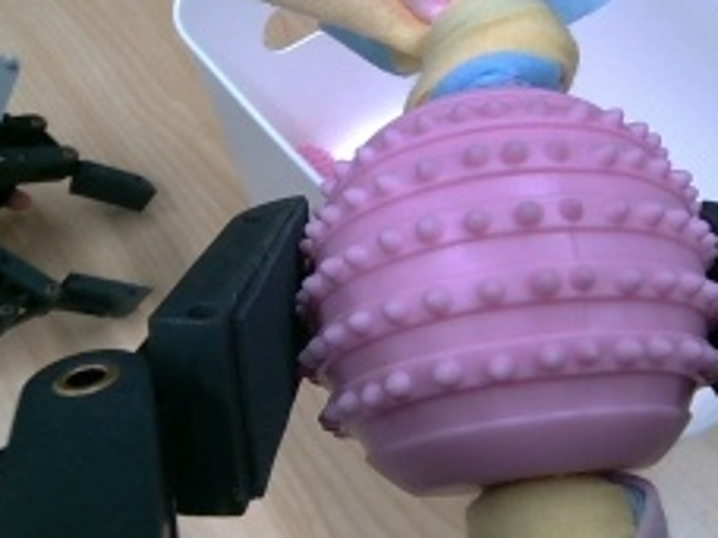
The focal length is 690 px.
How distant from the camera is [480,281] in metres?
0.073

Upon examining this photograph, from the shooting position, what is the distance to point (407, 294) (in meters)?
0.076

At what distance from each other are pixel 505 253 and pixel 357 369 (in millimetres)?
22

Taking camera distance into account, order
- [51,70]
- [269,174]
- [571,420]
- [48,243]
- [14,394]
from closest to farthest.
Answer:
[571,420]
[269,174]
[14,394]
[48,243]
[51,70]

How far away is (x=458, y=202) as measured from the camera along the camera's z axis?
77 millimetres

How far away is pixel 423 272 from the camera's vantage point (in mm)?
77

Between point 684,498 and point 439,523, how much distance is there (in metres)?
0.114

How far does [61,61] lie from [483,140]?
0.465 metres

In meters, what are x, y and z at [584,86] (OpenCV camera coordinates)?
(0.122, -0.099, 0.353)

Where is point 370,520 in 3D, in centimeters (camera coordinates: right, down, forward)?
(0.6, 11.2, 31.5)

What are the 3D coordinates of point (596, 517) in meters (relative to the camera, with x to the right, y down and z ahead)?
(0.026, 0.027, 0.073)

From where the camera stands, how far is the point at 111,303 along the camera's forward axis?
350mm

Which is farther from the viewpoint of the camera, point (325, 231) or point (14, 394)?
point (14, 394)

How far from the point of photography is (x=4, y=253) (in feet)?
1.078

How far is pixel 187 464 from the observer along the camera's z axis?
7.7 centimetres

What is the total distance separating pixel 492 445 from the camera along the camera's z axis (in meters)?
0.072

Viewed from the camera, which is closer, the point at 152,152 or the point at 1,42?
the point at 152,152

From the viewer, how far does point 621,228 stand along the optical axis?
75mm

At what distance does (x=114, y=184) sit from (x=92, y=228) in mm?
35

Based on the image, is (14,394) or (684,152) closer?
(684,152)

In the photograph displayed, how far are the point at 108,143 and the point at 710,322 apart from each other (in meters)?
0.413

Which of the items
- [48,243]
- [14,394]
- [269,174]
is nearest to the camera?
[269,174]
